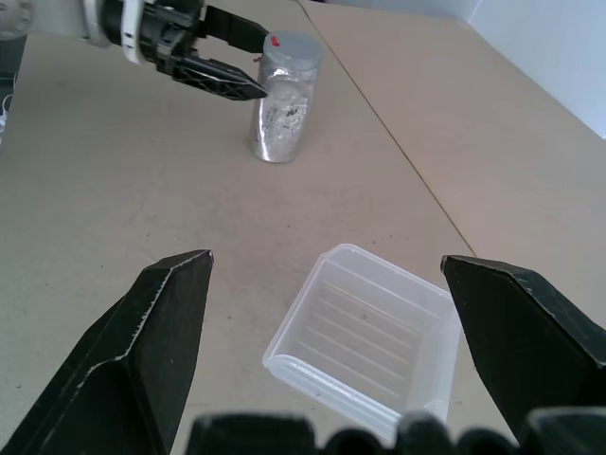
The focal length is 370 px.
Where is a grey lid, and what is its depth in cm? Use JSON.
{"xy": [299, 52], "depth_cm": 30.8}
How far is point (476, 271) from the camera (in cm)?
8.6
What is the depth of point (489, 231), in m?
0.388
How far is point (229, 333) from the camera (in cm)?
25.6
